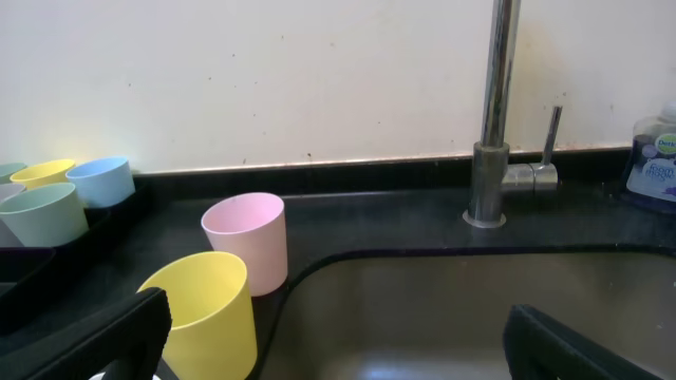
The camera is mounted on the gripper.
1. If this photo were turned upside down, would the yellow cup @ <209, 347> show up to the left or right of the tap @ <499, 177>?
right
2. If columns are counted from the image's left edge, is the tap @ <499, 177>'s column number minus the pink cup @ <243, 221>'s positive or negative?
positive
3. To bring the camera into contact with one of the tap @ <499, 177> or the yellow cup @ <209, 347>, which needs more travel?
the tap
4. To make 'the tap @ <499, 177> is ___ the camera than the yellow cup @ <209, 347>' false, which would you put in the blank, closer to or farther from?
closer to
